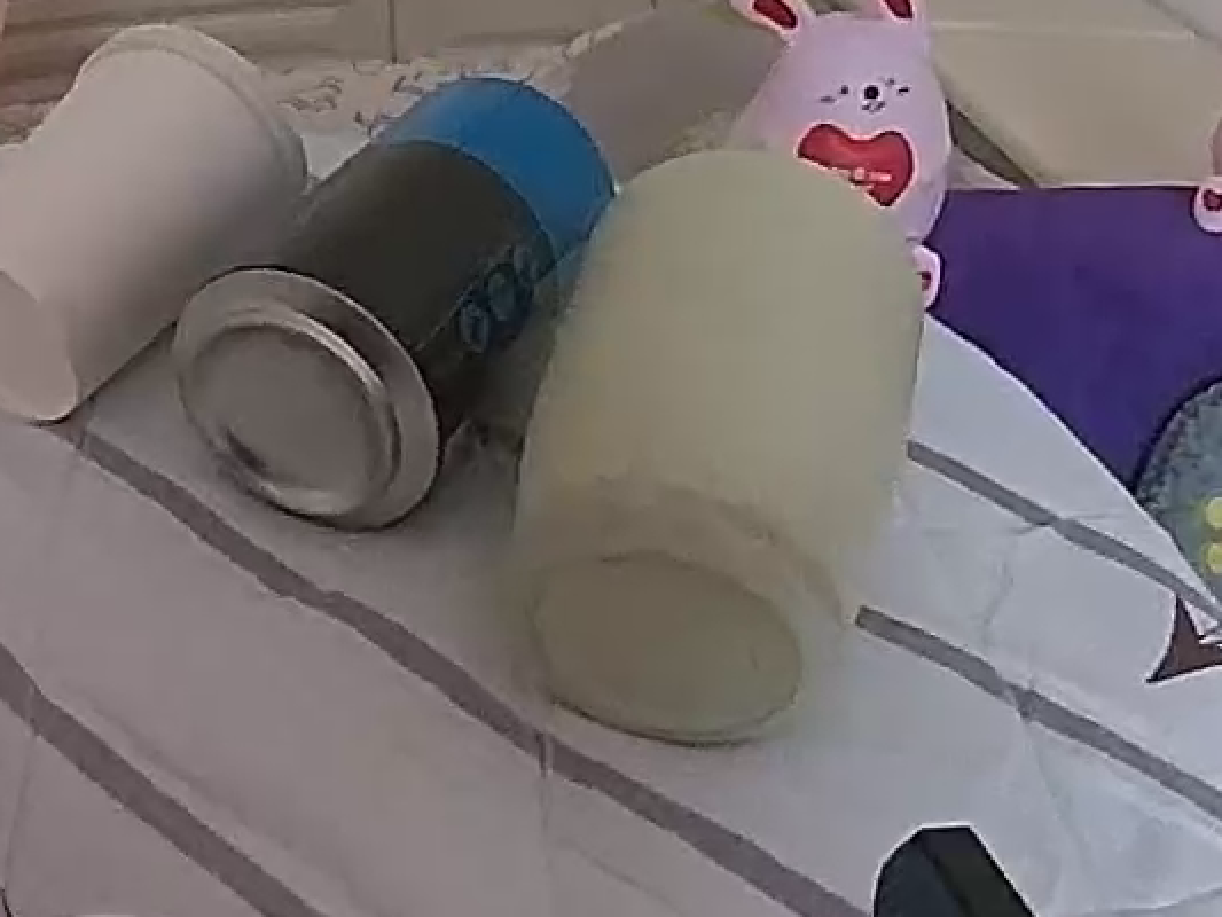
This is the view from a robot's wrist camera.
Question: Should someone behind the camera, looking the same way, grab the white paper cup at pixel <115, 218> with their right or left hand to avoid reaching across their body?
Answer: left

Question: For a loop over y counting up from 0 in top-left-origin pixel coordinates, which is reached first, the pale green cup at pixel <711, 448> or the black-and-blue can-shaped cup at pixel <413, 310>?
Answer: the black-and-blue can-shaped cup

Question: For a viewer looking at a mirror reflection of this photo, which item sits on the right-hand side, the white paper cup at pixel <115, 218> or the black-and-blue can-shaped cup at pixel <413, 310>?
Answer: the white paper cup

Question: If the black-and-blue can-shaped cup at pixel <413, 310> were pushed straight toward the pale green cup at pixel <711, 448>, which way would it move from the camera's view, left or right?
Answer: right

